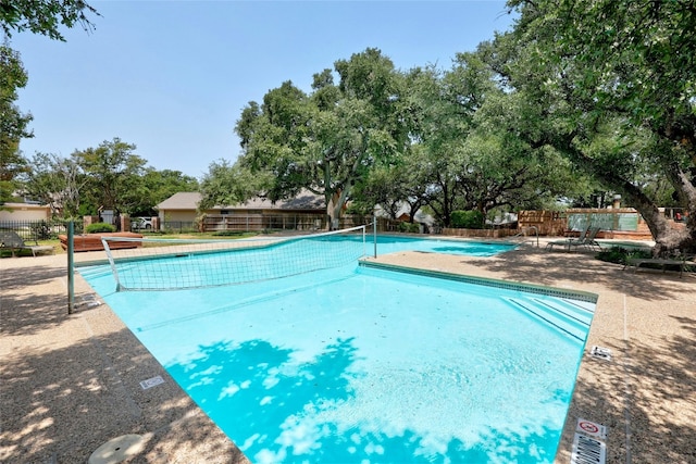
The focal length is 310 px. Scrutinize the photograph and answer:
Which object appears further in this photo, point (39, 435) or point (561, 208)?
point (561, 208)

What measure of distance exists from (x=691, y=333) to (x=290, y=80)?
2449cm

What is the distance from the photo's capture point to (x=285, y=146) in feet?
65.3

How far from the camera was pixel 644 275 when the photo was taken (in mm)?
8031

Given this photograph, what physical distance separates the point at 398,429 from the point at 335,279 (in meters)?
6.63

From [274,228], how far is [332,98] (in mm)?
13015

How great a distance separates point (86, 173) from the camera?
26.7 m

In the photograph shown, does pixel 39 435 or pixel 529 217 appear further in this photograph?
pixel 529 217

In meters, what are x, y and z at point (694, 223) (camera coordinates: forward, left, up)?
(9.16, -10.10, 0.25)

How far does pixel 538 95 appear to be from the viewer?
8.77 meters

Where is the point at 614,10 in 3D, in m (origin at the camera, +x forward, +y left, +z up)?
(3.78, -3.21, 2.67)

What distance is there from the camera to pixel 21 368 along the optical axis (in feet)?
10.8

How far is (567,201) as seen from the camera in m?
30.8

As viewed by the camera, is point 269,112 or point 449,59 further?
point 269,112

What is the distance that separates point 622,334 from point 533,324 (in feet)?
6.04

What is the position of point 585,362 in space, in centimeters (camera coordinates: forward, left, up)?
(346, -262, -144)

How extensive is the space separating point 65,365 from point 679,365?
6.63m

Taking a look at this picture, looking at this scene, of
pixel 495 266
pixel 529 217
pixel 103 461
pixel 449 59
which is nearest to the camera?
pixel 103 461

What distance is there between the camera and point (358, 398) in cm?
379

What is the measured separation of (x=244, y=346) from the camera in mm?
5195

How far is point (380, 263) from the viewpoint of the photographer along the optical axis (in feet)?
33.8

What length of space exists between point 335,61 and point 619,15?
2088 cm

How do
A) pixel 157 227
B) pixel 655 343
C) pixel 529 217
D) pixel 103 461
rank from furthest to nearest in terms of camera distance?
pixel 157 227 → pixel 529 217 → pixel 655 343 → pixel 103 461
